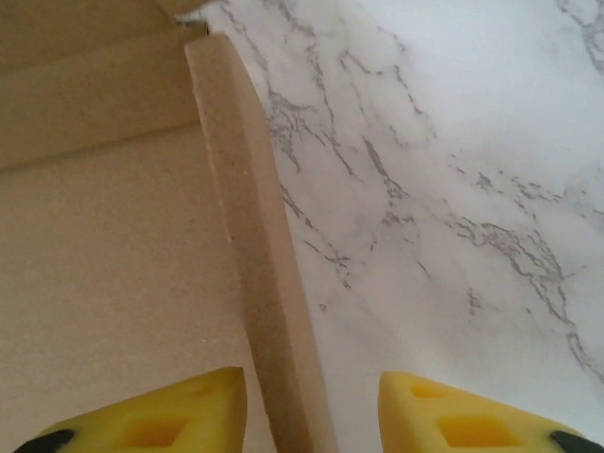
- What's the camera depth reading for the spot at pixel <253, 384>? Roughly is fine. Use a full sentence.
- The photo places the spot at pixel <253, 384> at a depth of 122 millimetres.
- What's the camera depth reading for the spot at pixel <395, 16>? Roughly is fine. Use a full sentence.
- The photo places the spot at pixel <395, 16> at a depth of 126 millimetres.
- What's the camera depth reading for the spot at pixel <424, 132>? Roughly is fine. Use a full sentence.
- The photo places the spot at pixel <424, 132> at a depth of 125 millimetres.
- What's the camera depth reading for the spot at pixel <553, 180>? Roughly is fine. Use a full sentence.
- The photo places the spot at pixel <553, 180> at a depth of 121 millimetres.
- What's the camera depth reading for the spot at pixel <601, 430>? Roughly is fine. Use a full sentence.
- The photo places the spot at pixel <601, 430> at a depth of 119 millimetres.
- What's the camera depth reading for the spot at pixel <132, 132>? Roughly is fine. Use a full sentence.
- The photo places the spot at pixel <132, 132> at a depth of 125 millimetres.
- Give the 3D distance separating the spot at pixel <132, 132> and the spot at pixel <553, 180>. Roughly is fine. Use a full sentence.
- The spot at pixel <553, 180> lies at a distance from the spot at pixel <132, 132> of about 126 millimetres.
- Is the gap between the camera and the spot at pixel <19, 326> smaller than 100 millimetres?
- No.
